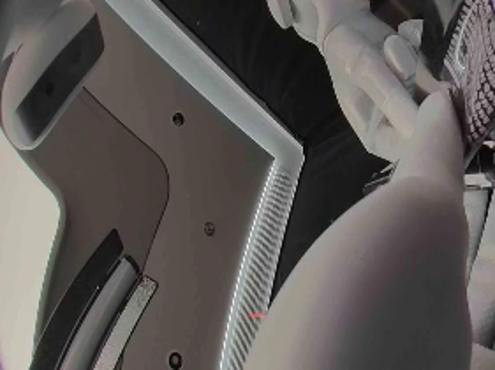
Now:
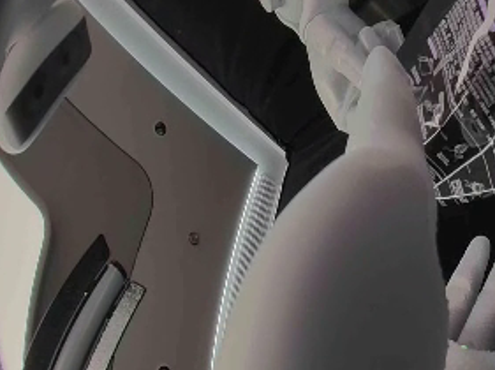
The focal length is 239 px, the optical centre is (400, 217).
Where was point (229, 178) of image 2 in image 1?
[246, 171]
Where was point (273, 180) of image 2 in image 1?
[290, 174]
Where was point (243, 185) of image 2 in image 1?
[260, 178]
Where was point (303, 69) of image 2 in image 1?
[323, 71]
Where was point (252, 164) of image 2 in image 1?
[269, 157]
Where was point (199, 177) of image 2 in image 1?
[216, 168]
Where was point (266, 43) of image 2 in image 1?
[285, 37]
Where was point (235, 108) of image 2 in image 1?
[253, 101]
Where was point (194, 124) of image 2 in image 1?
[212, 115]
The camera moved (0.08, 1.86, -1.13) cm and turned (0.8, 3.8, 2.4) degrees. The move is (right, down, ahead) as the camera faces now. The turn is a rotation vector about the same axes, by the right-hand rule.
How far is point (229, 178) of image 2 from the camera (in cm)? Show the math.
Same point in image 1: (246, 171)
Lens distortion: too large to triangulate
Depth by eye ≈ 117.9 cm
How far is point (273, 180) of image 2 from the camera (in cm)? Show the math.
Same point in image 1: (290, 174)
Lens distortion: too large to triangulate
Depth by eye ≈ 139.9 cm
